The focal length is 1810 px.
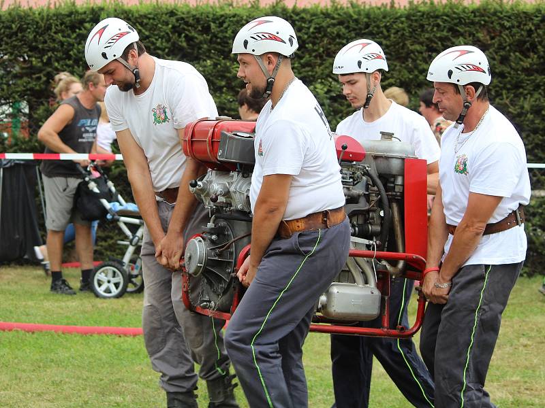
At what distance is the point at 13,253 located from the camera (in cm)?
2081

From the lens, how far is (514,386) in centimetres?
1202

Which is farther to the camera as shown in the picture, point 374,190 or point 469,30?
point 469,30

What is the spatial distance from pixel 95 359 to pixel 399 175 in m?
3.93

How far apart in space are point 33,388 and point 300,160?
413 centimetres

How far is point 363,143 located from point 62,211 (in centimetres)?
871

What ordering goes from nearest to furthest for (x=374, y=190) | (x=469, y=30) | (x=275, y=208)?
(x=275, y=208) → (x=374, y=190) → (x=469, y=30)

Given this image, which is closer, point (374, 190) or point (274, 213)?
point (274, 213)

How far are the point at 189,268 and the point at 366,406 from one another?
1.58 metres

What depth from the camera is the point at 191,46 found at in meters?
21.3

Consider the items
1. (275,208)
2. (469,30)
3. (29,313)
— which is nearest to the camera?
(275,208)

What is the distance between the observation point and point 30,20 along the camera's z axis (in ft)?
70.2

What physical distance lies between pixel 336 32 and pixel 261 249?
1263 cm

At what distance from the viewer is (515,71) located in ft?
68.0

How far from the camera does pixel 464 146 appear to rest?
29.4 feet

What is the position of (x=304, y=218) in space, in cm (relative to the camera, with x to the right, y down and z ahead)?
(15, 7, 845)

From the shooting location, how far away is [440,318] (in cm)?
933

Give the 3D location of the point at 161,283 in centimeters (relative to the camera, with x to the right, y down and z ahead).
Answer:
(-66, 47, 1071)

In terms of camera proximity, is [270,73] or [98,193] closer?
[270,73]

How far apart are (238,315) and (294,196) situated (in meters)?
0.61

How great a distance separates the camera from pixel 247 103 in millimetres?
14305

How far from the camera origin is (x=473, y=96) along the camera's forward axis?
904 cm

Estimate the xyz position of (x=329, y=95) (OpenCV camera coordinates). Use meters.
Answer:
(0.66, -1.26, 20.92)
